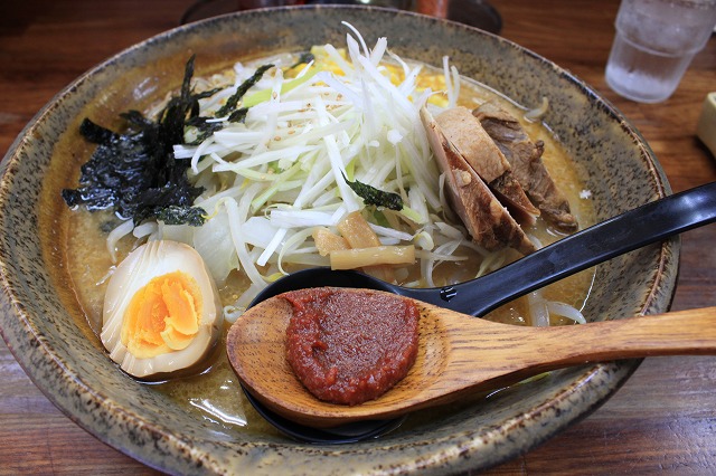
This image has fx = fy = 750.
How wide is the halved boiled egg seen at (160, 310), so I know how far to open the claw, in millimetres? Maybe 40 millimetres.
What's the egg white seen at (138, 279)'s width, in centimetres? roughly 4.1 centimetres
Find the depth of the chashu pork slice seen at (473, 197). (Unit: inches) Roughly 10.4 inches.
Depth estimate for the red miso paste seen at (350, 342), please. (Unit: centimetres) 23.2 centimetres, roughly.
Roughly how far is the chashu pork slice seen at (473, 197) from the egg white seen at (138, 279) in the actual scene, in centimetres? Close to 12.1 centimetres.
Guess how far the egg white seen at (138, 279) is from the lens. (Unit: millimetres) It's about 260 millimetres away.
